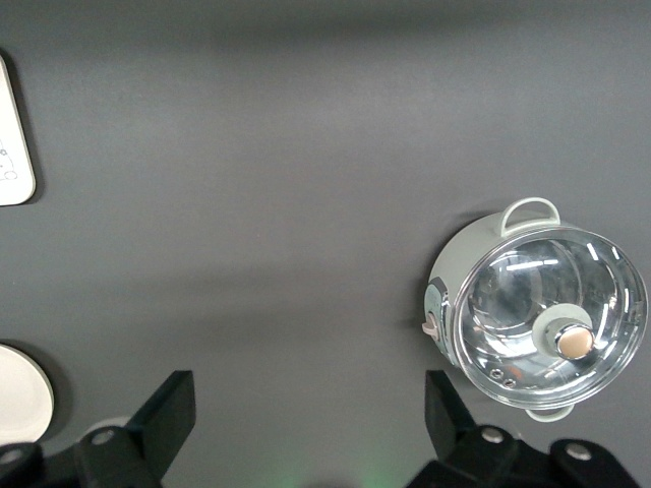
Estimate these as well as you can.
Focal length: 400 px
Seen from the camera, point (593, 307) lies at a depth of 53.2 centimeters.
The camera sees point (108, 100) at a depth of 55.1 centimeters.
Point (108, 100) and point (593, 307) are 73.3 centimeters apart.
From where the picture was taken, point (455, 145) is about 56.6 centimeters away.
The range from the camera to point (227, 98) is 55.1 centimeters.
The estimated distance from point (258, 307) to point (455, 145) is 38.4 centimeters.
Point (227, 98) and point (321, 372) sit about 44.8 centimeters from each other.
